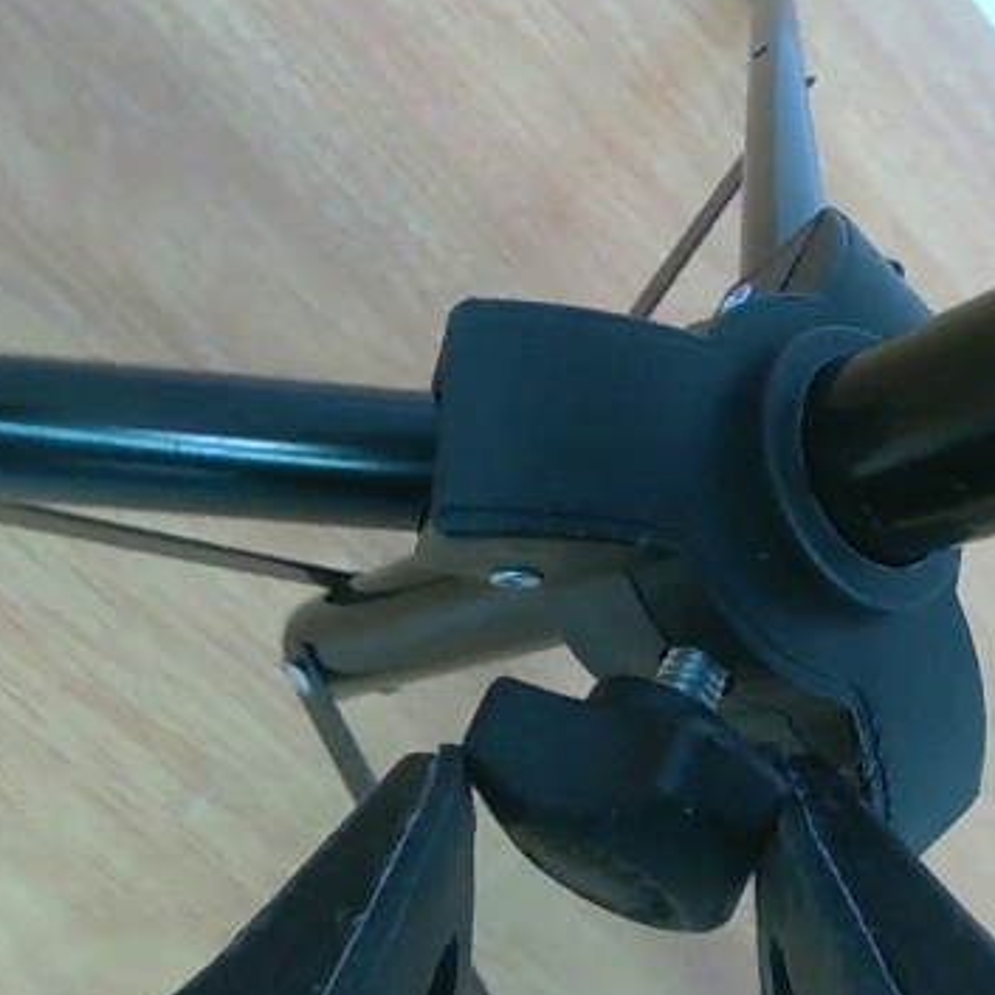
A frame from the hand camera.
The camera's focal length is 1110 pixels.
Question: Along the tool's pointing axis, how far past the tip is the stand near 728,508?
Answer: approx. 7 millimetres

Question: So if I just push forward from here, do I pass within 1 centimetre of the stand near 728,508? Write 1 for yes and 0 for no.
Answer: 0

